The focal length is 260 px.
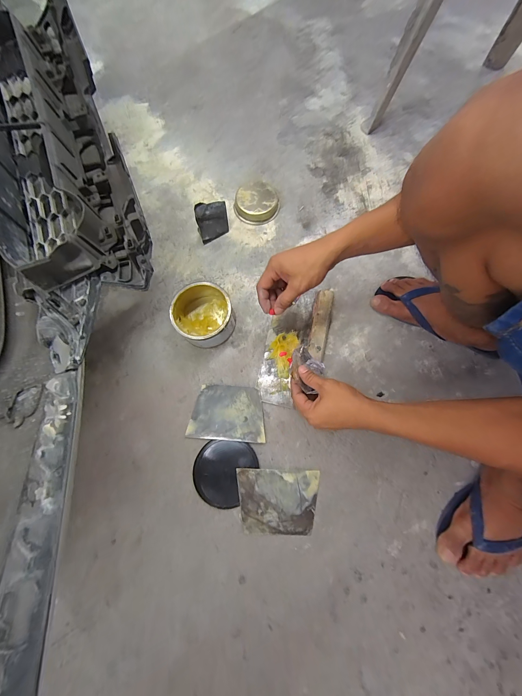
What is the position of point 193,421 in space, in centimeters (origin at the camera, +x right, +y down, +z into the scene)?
(-12.5, 13.4, 50.4)

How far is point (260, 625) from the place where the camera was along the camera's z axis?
42.5 centimetres

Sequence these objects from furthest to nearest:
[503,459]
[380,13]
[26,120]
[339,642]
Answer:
[380,13], [26,120], [339,642], [503,459]

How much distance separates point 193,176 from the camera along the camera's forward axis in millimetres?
645

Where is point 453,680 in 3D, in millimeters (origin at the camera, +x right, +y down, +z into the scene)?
(292, 501, 421)

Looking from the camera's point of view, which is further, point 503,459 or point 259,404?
point 259,404

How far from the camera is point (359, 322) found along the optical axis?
55.0cm

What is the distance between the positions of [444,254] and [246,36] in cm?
106.4

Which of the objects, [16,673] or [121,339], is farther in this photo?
[121,339]

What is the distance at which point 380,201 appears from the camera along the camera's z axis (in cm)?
61.8

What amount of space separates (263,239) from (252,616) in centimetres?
68.6

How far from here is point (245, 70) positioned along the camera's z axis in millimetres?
733

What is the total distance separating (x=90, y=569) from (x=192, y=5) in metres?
1.50

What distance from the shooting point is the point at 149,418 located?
1.693ft

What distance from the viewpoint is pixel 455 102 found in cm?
69.6

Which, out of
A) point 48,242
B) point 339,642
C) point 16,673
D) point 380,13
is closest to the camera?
point 16,673

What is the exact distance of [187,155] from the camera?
0.66 meters

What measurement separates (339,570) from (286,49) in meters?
1.31

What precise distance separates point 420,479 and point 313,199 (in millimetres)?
626

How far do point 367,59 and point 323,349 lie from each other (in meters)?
0.91

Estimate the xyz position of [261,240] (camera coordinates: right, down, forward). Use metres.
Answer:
(0.003, -0.251, 0.598)

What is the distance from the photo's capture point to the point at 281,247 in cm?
59.2

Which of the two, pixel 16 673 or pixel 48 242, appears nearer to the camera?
pixel 16 673
